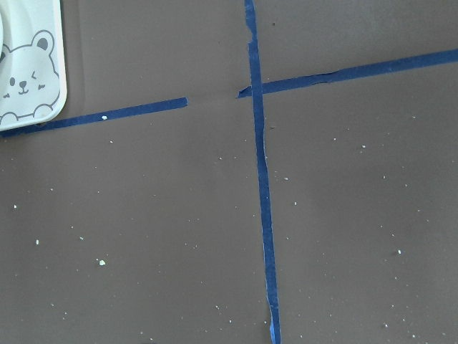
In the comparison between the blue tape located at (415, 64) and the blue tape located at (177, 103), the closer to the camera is the blue tape located at (415, 64).
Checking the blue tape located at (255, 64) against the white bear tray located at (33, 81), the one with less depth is the blue tape.
